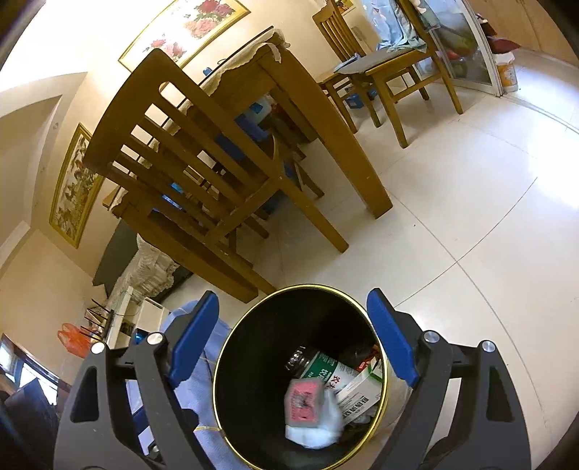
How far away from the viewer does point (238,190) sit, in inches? It's roughly 26.0 inches from the lens.
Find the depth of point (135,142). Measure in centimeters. I'd say 45.6 centimeters.
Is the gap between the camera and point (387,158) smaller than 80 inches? yep
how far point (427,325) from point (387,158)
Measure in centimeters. They're about 81.4 centimeters apart.
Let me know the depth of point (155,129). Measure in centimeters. Roughly 45.6 centimeters from the viewpoint.
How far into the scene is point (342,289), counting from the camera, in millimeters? 746 millimeters.
